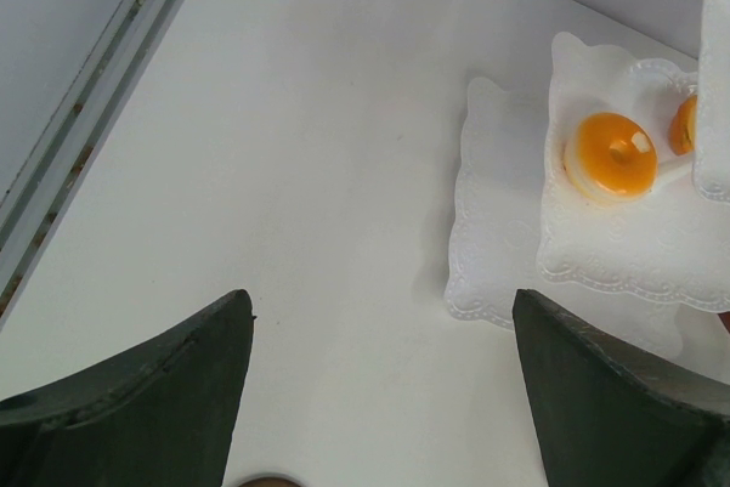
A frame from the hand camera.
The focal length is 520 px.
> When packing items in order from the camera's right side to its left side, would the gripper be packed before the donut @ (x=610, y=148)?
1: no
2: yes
1
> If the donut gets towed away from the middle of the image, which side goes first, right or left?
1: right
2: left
1
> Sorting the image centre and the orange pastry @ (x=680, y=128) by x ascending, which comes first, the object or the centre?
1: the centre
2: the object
1
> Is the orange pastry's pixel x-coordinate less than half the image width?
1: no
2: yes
1
